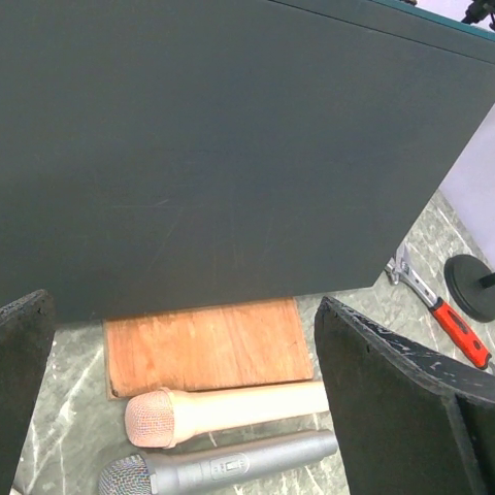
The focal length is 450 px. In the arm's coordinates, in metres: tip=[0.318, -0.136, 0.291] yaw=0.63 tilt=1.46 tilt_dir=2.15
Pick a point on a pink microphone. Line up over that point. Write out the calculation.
Pink microphone: at (168, 415)
Spot straight below the gripper: (59, 434)
Offset right in the picture ≈ 0.077 m
Offset up in the picture ≈ 0.014 m
Picture right, in the arm's axes = (cos(yaw), sin(yaw)) = (cos(0.63), sin(0.63)) = (0.808, 0.589)
Picture up, in the arm's axes = (-sin(yaw), cos(yaw)) = (-0.589, 0.808)
Move = offset right * picture right + offset up * picture up = 0.077 * (0.808, 0.589) + 0.014 * (-0.589, 0.808) = (0.054, 0.057) m
Goal = tip + move = (0.318, -0.136) + (0.054, 0.057) = (0.372, -0.079) m
Distance to move = sqrt(0.054^2 + 0.057^2) = 0.079 m
Already lined up (within 0.02 m)? 0.079 >= 0.02, so no
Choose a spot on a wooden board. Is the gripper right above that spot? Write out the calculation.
Wooden board: at (231, 345)
Spot straight below the gripper: (59, 434)
Offset right in the picture ≈ 0.152 m
Offset up in the picture ≈ 0.095 m
Picture right, in the arm's axes = (cos(yaw), sin(yaw)) = (cos(0.63), sin(0.63)) = (0.808, 0.589)
Picture up, in the arm's axes = (-sin(yaw), cos(yaw)) = (-0.589, 0.808)
Move = offset right * picture right + offset up * picture up = 0.152 * (0.808, 0.589) + 0.095 * (-0.589, 0.808) = (0.067, 0.166) m
Goal = tip + move = (0.318, -0.136) + (0.067, 0.166) = (0.385, 0.030) m
Distance to move = sqrt(0.067^2 + 0.166^2) = 0.179 m
Lined up (within 0.02 m)? 0.179 >= 0.02, so no
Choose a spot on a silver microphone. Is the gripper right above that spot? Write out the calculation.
Silver microphone: at (146, 473)
Spot straight below the gripper: (59, 434)
Offset right in the picture ≈ 0.063 m
Offset up in the picture ≈ -0.030 m
Picture right, in the arm's axes = (cos(yaw), sin(yaw)) = (cos(0.63), sin(0.63)) = (0.808, 0.589)
Picture up, in the arm's axes = (-sin(yaw), cos(yaw)) = (-0.589, 0.808)
Move = offset right * picture right + offset up * picture up = 0.063 * (0.808, 0.589) + (-0.030) * (-0.589, 0.808) = (0.069, 0.013) m
Goal = tip + move = (0.318, -0.136) + (0.069, 0.013) = (0.387, -0.123) m
Distance to move = sqrt(0.069^2 + 0.013^2) = 0.070 m
Lined up (within 0.02 m)? 0.070 >= 0.02, so no
